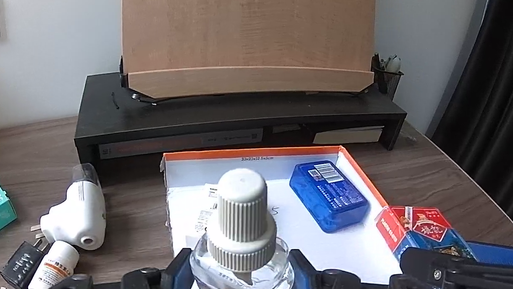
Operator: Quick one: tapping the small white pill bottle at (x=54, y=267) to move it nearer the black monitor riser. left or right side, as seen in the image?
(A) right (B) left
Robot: (B) left
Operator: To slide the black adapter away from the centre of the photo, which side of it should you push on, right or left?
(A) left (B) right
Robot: (B) right
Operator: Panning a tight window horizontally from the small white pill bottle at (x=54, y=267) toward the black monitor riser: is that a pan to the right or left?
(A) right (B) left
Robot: (A) right
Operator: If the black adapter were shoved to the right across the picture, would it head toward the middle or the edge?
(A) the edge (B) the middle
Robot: (B) the middle
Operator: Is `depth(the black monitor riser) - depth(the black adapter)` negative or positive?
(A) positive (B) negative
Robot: (A) positive
